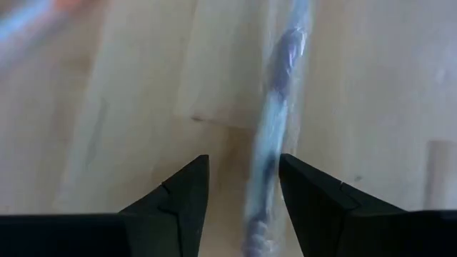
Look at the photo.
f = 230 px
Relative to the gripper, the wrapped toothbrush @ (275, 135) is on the right.
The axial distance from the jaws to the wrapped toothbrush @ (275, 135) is 1 centimetre.
